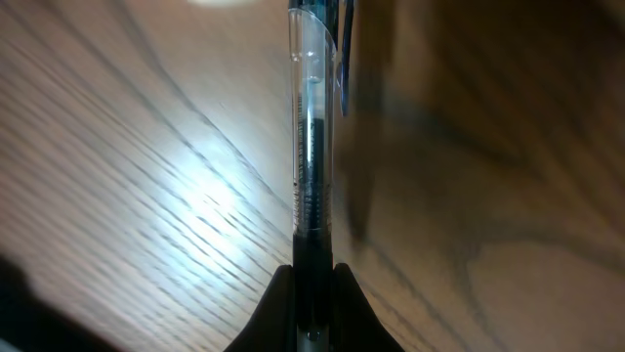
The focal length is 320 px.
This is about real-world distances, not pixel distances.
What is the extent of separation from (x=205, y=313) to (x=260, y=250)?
45mm

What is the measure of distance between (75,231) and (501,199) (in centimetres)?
19.3

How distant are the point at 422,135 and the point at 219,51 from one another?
88mm

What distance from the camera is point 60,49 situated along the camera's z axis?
0.126 m

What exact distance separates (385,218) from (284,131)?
0.058m

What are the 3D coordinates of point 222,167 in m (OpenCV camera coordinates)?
(-0.038, -0.003, 0.136)

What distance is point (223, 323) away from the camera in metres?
0.156

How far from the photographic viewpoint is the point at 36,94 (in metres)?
0.131

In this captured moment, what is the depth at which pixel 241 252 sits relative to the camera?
14.6 cm

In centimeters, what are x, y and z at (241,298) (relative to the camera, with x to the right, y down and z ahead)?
(-3.3, 6.0, 15.2)

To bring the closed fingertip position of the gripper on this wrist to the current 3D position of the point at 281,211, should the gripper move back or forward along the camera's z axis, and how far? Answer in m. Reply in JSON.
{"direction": "forward", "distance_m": 0.046}

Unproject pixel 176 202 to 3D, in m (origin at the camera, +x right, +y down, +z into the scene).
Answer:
(-0.060, 0.013, 0.141)

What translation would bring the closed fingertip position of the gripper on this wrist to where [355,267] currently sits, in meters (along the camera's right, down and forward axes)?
(0.022, 0.008, 0.051)

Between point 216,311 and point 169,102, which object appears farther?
point 216,311

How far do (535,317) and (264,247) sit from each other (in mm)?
134

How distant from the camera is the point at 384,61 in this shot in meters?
0.124

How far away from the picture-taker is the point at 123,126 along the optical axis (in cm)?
13.3

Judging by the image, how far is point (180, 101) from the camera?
0.426 ft

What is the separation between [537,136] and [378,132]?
0.214ft

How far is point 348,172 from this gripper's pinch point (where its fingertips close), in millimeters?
56

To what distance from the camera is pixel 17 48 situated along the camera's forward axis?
127 mm

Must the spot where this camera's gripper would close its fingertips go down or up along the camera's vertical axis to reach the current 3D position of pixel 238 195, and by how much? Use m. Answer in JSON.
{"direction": "up", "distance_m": 0.026}

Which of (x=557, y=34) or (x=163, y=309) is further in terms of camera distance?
(x=163, y=309)

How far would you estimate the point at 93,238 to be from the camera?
0.482ft

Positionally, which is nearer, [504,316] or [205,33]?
[205,33]
